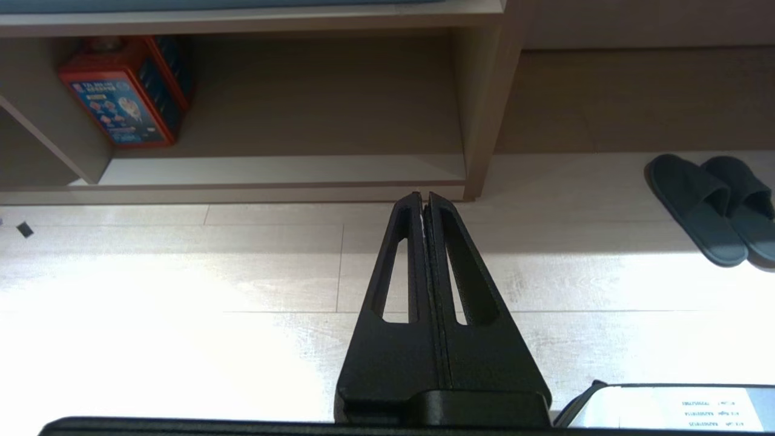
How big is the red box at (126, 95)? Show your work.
Physical span ≈ 16.7 cm
Endpoints: (95, 121), (159, 70)
Span in pixels = √((159 - 95)² + (121 - 70)²) = 82 px
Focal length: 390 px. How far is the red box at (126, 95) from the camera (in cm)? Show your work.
Depth = focal length × physical span / span in pixels = 390 × 16.7 / 82 = 79.4 cm
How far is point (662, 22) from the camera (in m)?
1.046
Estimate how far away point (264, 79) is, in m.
0.983
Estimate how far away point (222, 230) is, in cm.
84.6
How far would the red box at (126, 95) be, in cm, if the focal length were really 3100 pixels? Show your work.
Depth = focal length × physical span / span in pixels = 3100 × 16.7 / 82 = 631.3 cm
